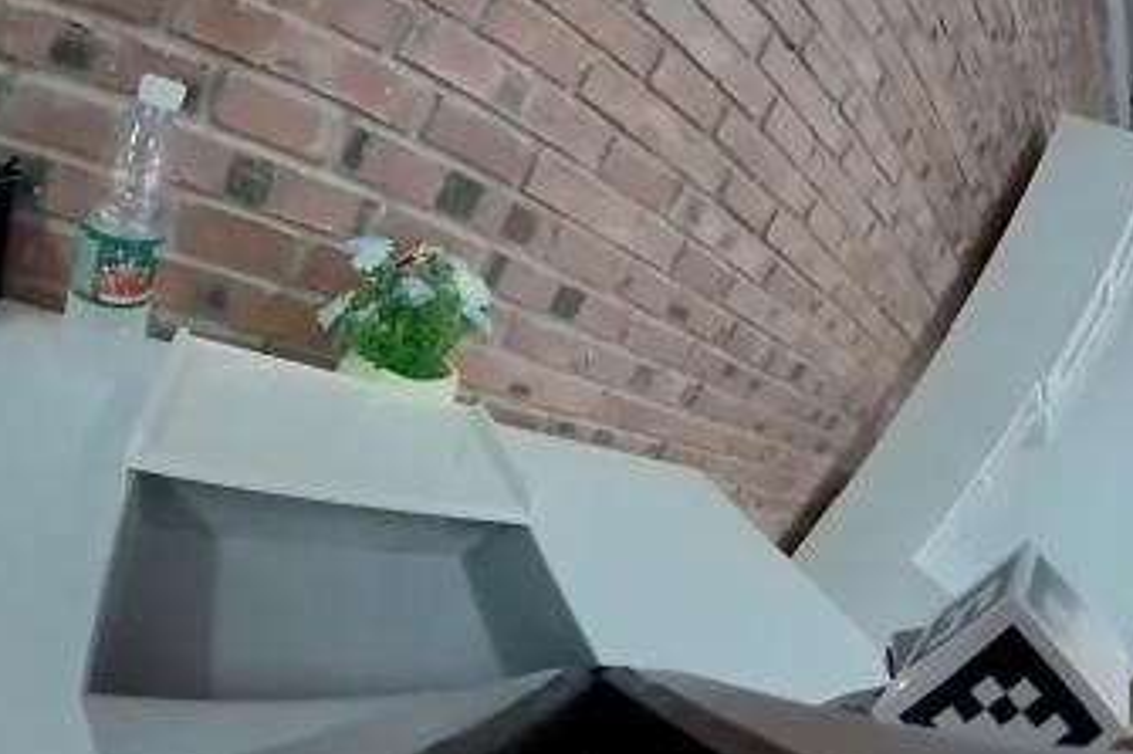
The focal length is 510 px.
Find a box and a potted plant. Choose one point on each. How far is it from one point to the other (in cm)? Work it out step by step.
Box: pixel (322, 535), depth ~ 29.4 cm
Potted plant: pixel (414, 305), depth ~ 41.4 cm
Gap across the image ~ 16.7 cm
Depth gap = 41.4 - 29.4 = 12.0 cm
Straight-line distance = sqrt(gap across the image**2 + depth gap**2) = sqrt(16.7**2 + 12.0**2) = 20.6 cm
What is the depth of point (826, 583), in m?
1.159
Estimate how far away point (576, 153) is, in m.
0.530
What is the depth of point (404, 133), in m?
0.438
